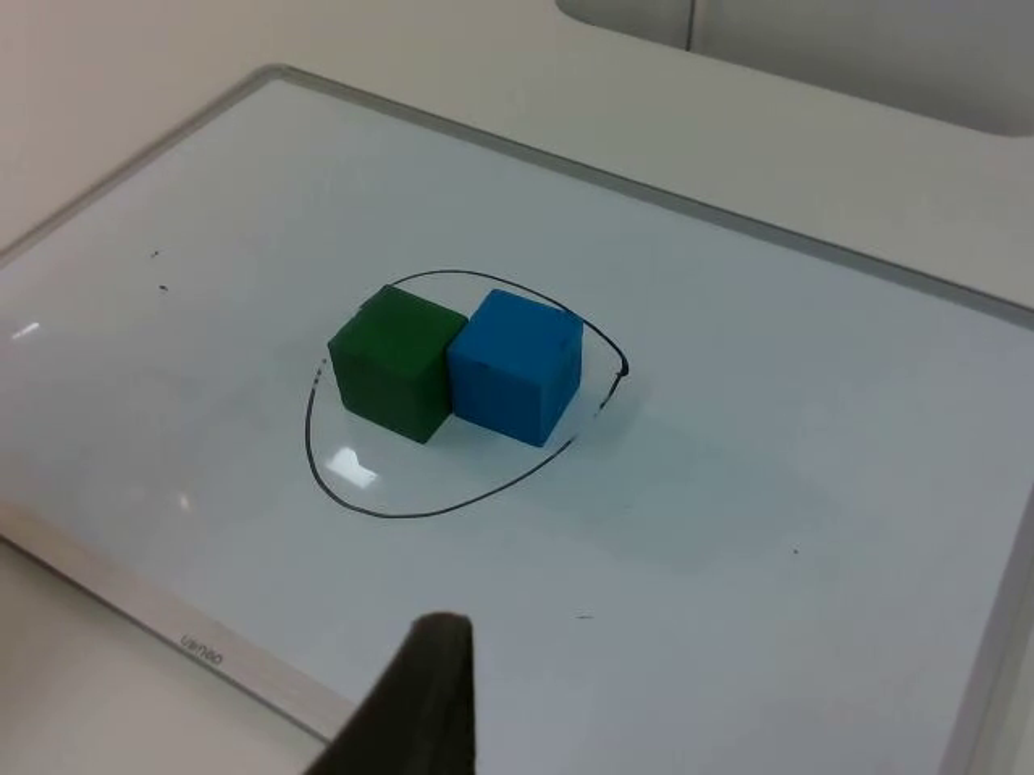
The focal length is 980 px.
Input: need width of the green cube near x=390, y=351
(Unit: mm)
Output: about 57 millimetres
